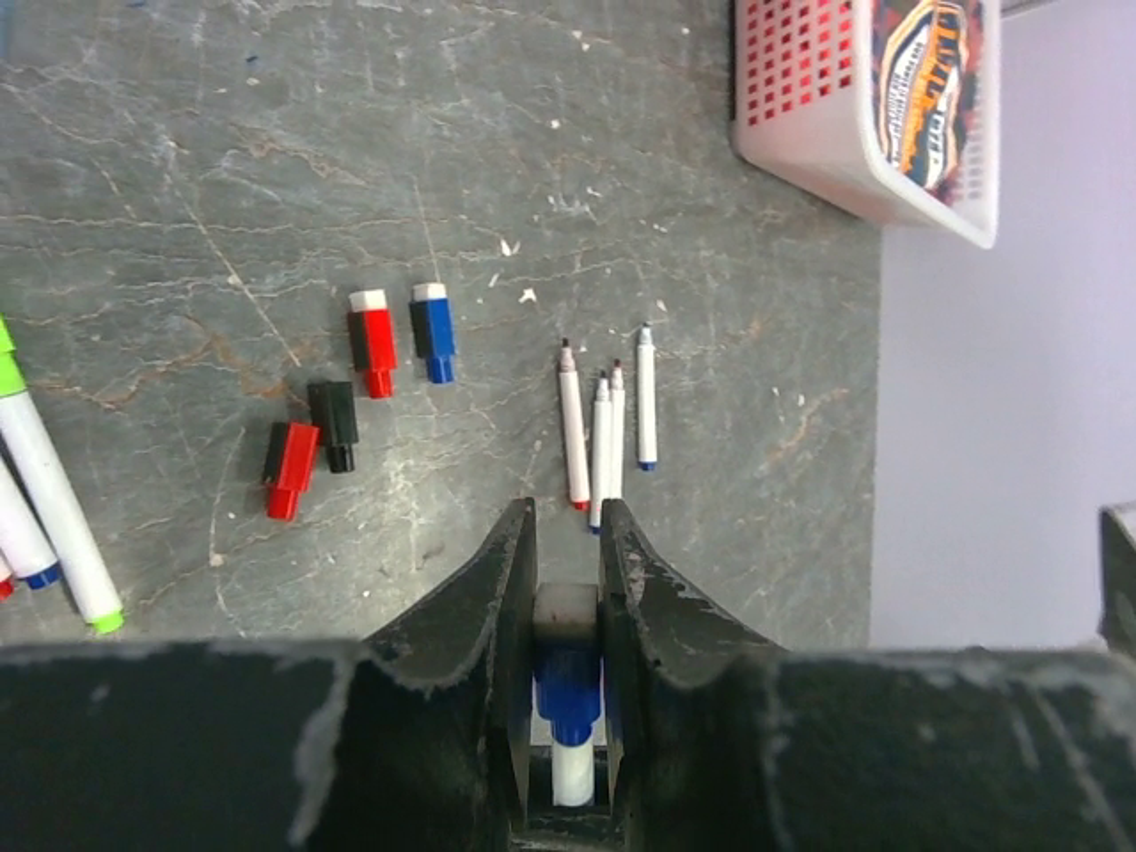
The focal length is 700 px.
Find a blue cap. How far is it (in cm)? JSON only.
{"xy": [48, 575], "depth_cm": 19.0}
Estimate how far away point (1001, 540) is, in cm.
66.9
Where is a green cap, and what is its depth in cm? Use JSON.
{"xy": [13, 386], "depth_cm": 18.1}
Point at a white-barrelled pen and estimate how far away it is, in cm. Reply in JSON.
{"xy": [570, 380], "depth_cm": 34.9}
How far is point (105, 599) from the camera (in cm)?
19.8
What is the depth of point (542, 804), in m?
0.152
